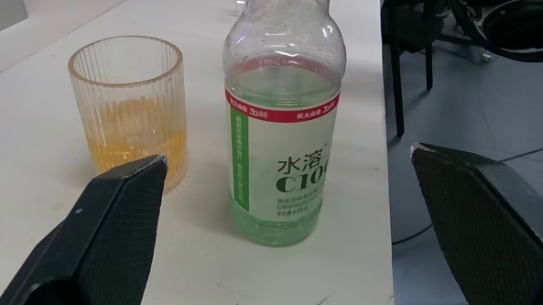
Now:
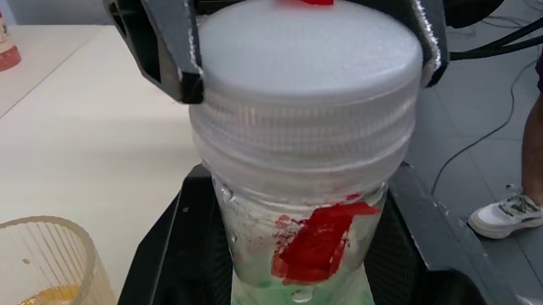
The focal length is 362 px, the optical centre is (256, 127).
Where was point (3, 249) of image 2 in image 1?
[123, 51]
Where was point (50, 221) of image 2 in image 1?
[155, 40]
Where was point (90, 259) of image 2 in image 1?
[180, 57]
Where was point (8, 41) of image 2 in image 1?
out of view
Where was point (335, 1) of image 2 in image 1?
out of view
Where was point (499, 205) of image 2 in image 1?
hidden
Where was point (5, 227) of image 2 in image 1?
[126, 37]
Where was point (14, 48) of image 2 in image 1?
out of view
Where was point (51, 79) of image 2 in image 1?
out of view
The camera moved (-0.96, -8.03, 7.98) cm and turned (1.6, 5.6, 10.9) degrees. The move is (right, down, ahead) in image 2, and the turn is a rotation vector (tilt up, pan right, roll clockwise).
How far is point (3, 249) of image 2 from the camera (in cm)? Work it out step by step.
Match in image 1: (123, 51)
Lens distortion: too large to triangulate
Estimated depth ≈ 16.1 cm
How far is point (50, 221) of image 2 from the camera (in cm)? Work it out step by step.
Match in image 1: (155, 40)
Lens distortion: small
Corrected for the turn = (155, 40) rotated by (-1.6, -5.6, -10.9) degrees = (102, 72)
Disparity in y = 72 − 221 = -149 px
Pixels from centre = 72 − 127 = -55 px
Depth = (focal length × move down − pixels from centre × move ahead) ÷ disparity = (362 × (-8.03) − (-55) × 7.98) ÷ (-149) = (-2906.86 − (-438.9)) ÷ (-149) = -2467.96 ÷ (-149) = 16.6 cm
